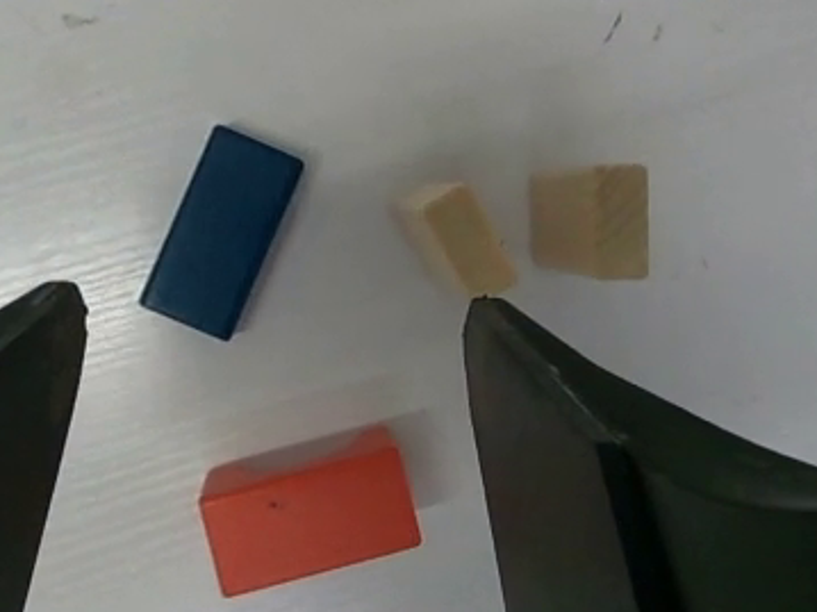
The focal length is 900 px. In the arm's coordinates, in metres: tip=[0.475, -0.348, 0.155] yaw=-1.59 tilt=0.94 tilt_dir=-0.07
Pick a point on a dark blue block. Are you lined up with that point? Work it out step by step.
Dark blue block: pixel (237, 201)
Where the gripper would land, going straight down: (260, 286)
Error right in the picture ≈ -0.007 m
Error up in the picture ≈ 0.026 m
Picture right, in the arm's axes = (cos(yaw), sin(yaw)) = (cos(-1.59), sin(-1.59)) = (-0.019, -1.000)
Picture up, in the arm's axes = (-sin(yaw), cos(yaw)) = (1.000, -0.019)
Move = error right × picture right + error up × picture up = -0.007 × (-0.019, -1.000) + 0.026 × (1.000, -0.019) = (0.026, 0.007) m
Target = tip + move = (0.475, -0.348) + (0.026, 0.007) = (0.501, -0.341) m
Distance to move = √(0.026² + 0.007²) = 0.027 m
Lined up (within 0.02 m)? 0.027 ≥ 0.02, so no
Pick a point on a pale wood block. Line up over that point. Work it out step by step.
Pale wood block: pixel (590, 212)
Where the gripper would land, going straight down: (260, 286)
Error right in the picture ≈ 0.084 m
Error up in the picture ≈ 0.022 m
Picture right, in the arm's axes = (cos(yaw), sin(yaw)) = (cos(-1.59), sin(-1.59)) = (-0.019, -1.000)
Picture up, in the arm's axes = (-sin(yaw), cos(yaw)) = (1.000, -0.019)
Move = error right × picture right + error up × picture up = 0.084 × (-0.019, -1.000) + 0.022 × (1.000, -0.019) = (0.020, -0.084) m
Target = tip + move = (0.475, -0.348) + (0.020, -0.084) = (0.495, -0.432) m
Distance to move = √(0.020² + (-0.084)²) = 0.086 m
Already lined up (within 0.02 m)? 0.086 ≥ 0.02, so no
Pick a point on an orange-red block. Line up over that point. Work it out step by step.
Orange-red block: pixel (322, 515)
Where the gripper would land, going straight down: (260, 286)
Error right in the picture ≈ 0.017 m
Error up in the picture ≈ -0.064 m
Picture right, in the arm's axes = (cos(yaw), sin(yaw)) = (cos(-1.59), sin(-1.59)) = (-0.019, -1.000)
Picture up, in the arm's axes = (-sin(yaw), cos(yaw)) = (1.000, -0.019)
Move = error right × picture right + error up × picture up = 0.017 × (-0.019, -1.000) + (-0.064) × (1.000, -0.019) = (-0.064, -0.016) m
Target = tip + move = (0.475, -0.348) + (-0.064, -0.016) = (0.411, -0.364) m
Distance to move = √((-0.064)² + (-0.016)²) = 0.066 m
Already lined up (within 0.02 m)? 0.066 ≥ 0.02, so no
